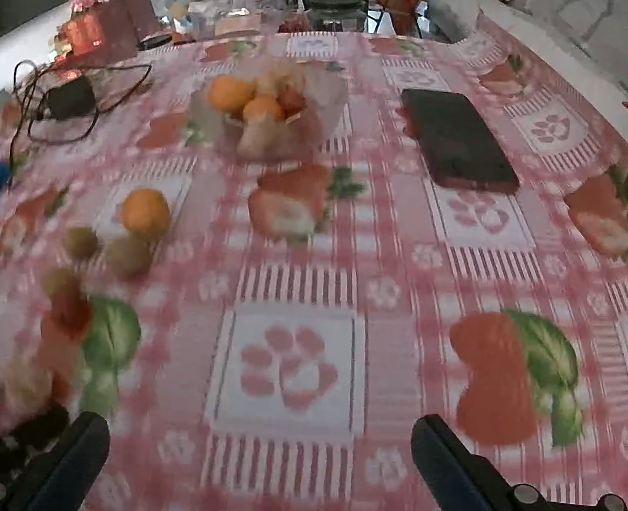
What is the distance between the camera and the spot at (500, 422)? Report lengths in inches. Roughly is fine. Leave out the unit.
6
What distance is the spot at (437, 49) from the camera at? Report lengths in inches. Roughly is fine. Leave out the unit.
19
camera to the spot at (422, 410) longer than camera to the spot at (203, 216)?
No.
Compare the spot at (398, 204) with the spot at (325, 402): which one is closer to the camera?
spot at (325, 402)
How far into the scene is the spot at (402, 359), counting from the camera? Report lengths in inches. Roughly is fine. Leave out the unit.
7
